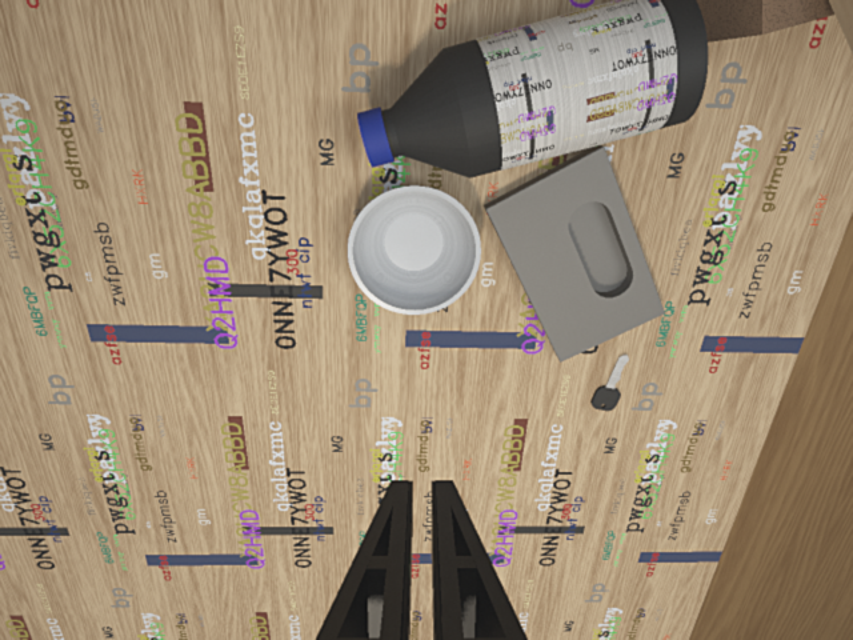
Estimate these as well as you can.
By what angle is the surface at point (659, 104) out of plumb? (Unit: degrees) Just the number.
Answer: 59
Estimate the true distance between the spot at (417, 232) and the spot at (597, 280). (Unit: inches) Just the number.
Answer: 5
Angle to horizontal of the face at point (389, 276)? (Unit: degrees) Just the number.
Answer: 42
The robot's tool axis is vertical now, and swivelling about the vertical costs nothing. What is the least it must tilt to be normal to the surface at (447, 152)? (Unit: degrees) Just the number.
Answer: 44
